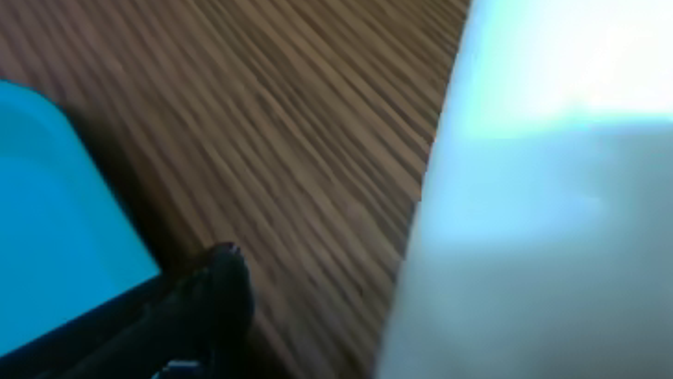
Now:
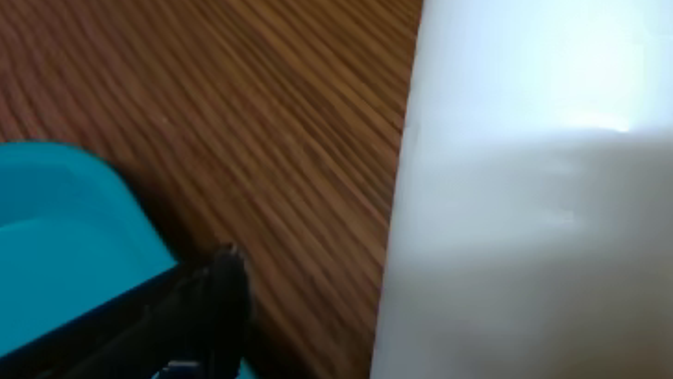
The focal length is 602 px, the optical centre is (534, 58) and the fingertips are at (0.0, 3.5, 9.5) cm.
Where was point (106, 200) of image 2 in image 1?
[54, 141]
